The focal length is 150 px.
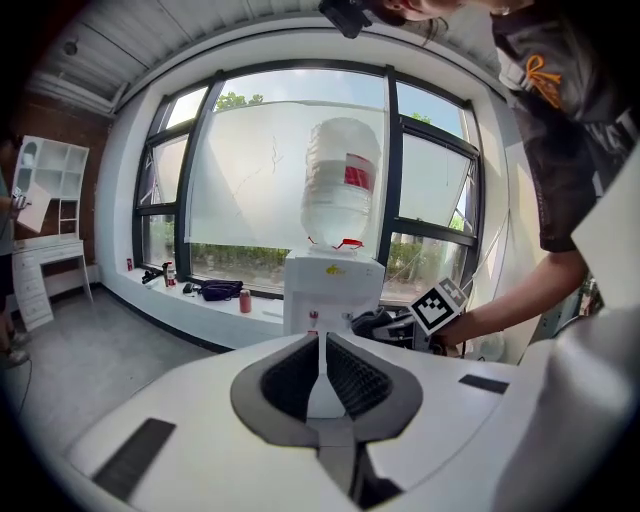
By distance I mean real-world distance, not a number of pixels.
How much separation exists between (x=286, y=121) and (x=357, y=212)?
113.3 centimetres

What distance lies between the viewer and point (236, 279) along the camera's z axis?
1.21m

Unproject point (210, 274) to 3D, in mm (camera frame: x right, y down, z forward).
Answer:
(-1038, 153, 1220)

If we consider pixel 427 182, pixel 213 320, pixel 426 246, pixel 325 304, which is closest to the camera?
pixel 325 304

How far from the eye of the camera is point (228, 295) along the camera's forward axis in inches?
39.62

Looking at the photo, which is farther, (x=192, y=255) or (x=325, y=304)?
(x=192, y=255)

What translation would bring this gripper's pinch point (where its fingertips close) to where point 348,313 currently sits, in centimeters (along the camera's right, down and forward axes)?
(7.9, 12.9, 36.8)

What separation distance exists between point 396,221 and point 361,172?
69.1 centimetres

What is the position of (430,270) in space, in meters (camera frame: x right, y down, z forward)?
(0.964, 0.110, 1.179)

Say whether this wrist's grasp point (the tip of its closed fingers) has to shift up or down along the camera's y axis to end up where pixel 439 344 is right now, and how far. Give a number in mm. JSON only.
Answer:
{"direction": "down", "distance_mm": 107}

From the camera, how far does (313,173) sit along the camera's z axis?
45.3 centimetres

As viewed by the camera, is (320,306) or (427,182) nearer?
(320,306)

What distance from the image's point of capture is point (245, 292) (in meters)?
0.89

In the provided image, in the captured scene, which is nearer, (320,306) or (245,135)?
(320,306)

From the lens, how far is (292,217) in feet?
3.55

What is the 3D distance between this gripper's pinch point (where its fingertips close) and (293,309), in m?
0.38

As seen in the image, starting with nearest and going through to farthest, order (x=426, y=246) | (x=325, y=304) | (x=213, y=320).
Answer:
(x=325, y=304)
(x=213, y=320)
(x=426, y=246)

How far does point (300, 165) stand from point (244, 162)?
47.0cm

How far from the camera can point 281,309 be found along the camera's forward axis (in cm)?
98.8

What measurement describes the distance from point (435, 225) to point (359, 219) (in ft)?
3.06

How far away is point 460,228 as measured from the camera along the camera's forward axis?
1020 mm

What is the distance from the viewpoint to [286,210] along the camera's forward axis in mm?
1074

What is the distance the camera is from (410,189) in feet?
3.23

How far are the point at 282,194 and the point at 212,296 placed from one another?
909 mm

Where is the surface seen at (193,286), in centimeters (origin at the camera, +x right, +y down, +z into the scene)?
(-109.4, 24.2, 105.1)

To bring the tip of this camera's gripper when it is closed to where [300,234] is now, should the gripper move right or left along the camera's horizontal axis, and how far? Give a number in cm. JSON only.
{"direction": "left", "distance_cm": 16.8}

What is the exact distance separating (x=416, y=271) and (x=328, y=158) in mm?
1180
